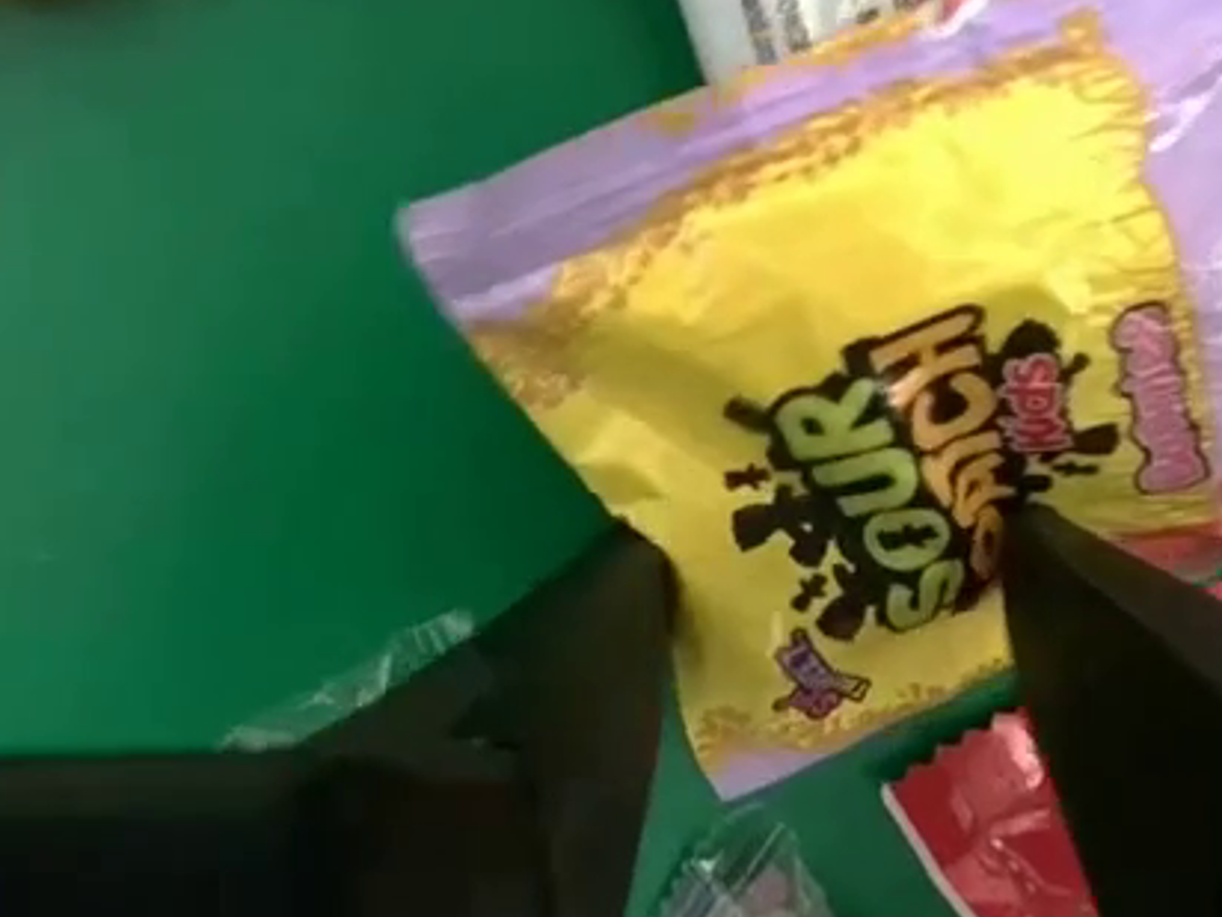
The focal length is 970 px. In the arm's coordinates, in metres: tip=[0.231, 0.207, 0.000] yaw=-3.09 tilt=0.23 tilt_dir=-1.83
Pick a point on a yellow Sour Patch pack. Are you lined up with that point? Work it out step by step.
Yellow Sour Patch pack: pixel (891, 411)
Where the gripper would land: (830, 573)
Gap right in the picture ≈ 0.003 m
Gap up in the picture ≈ 0.021 m
Picture right, in the arm's axes = (cos(yaw), sin(yaw)) = (cos(-3.09), sin(-3.09)) = (-0.999, -0.052)
Picture up, in the arm's axes = (-sin(yaw), cos(yaw)) = (0.052, -0.999)
Move = gap right · picture right + gap up · picture up = 0.003 · (-0.999, -0.052) + 0.021 · (0.052, -0.999) = (-0.002, -0.021) m
Target = tip + move = (0.231, 0.207) + (-0.002, -0.021) = (0.229, 0.186) m
Distance to move = √((-0.002)² + (-0.021)²) = 0.021 m
Lined up (within 0.02 m)? 0.021 ≥ 0.02, so no
